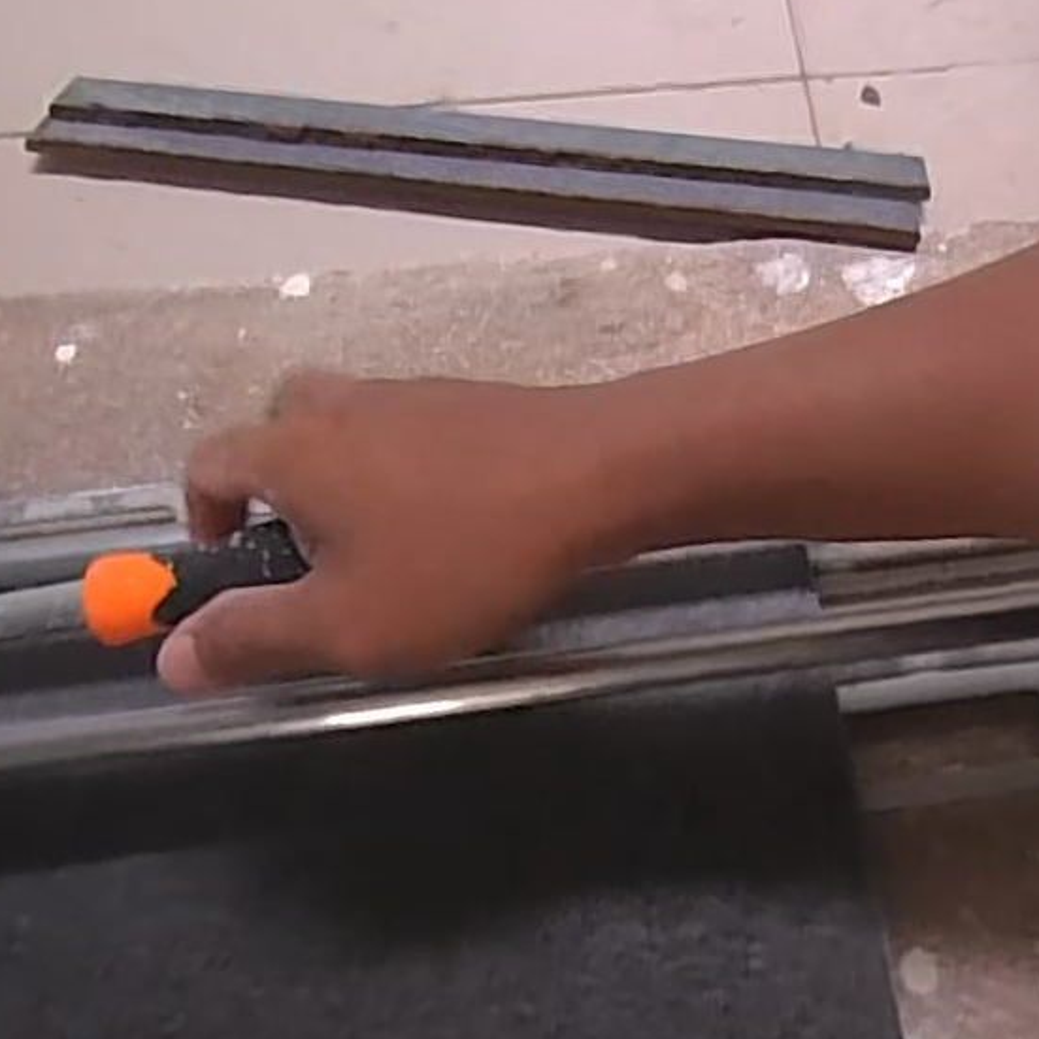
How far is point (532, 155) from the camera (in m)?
0.535
